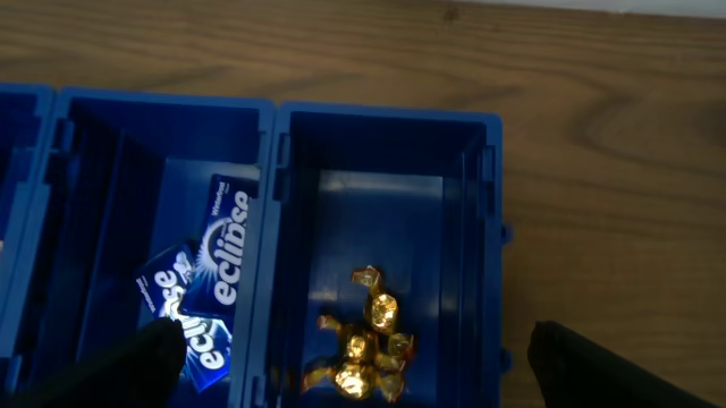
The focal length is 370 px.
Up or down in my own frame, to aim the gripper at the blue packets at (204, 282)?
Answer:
down
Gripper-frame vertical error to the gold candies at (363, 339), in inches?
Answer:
down by 3.4 in
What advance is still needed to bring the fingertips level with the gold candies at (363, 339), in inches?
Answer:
about 2.8 in
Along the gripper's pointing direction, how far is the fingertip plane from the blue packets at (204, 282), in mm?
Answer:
about 71 mm
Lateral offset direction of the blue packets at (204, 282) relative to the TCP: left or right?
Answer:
left
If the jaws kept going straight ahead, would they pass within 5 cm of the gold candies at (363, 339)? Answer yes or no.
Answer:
no
